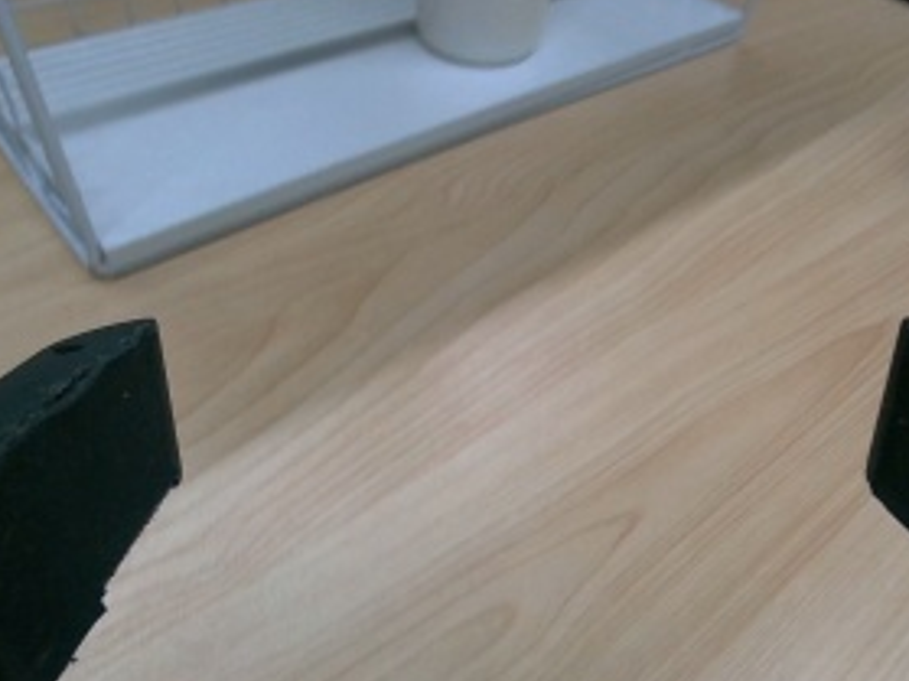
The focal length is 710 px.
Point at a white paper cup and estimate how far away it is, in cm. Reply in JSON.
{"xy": [483, 4], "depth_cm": 32.5}
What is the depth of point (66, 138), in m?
0.28
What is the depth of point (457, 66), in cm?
35.1
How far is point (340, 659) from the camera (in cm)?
18.1
